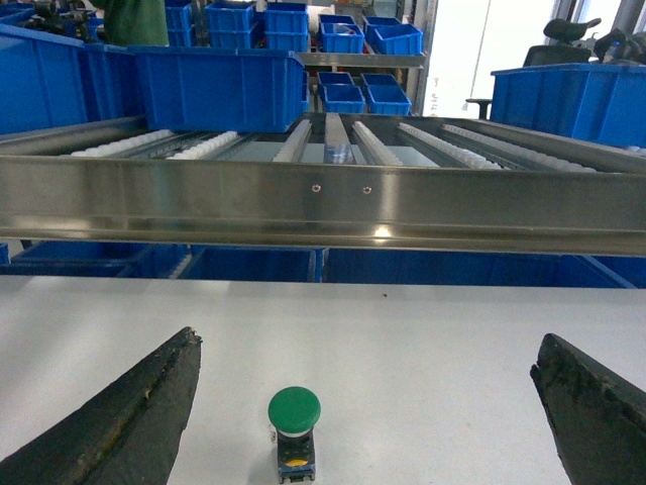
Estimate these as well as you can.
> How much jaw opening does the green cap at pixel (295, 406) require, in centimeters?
I'd estimate 3.7 centimeters.
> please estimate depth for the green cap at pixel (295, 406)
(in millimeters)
289 millimeters, roughly.
